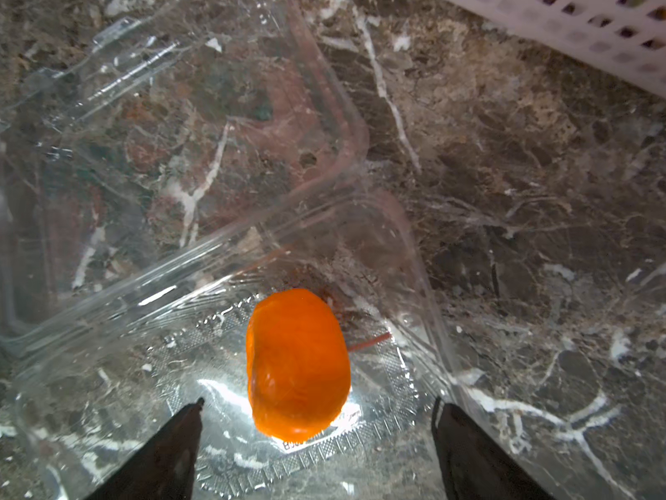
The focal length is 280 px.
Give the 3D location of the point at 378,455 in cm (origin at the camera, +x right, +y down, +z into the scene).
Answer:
(2.5, 10.8, 15.7)

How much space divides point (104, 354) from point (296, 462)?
0.128 meters

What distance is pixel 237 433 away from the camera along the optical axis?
0.521 ft

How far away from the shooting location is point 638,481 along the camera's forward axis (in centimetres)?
15.5

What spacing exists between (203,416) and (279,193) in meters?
0.129

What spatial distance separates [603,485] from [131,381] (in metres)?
0.268

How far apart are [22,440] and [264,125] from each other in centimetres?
23.6

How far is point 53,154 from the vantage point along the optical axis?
15.7 cm

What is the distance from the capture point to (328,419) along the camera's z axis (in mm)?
111

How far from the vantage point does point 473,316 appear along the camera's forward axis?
154 mm

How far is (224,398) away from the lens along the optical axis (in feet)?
0.520

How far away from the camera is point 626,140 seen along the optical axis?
0.150 metres

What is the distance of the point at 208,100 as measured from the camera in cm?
15.4

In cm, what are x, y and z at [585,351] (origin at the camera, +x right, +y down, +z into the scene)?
(13.1, 4.9, 15.4)

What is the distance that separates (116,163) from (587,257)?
26.0cm

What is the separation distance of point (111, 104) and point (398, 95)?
0.161 meters

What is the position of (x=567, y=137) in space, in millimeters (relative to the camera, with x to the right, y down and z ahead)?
(118, -53, 151)

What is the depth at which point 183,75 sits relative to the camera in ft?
0.505
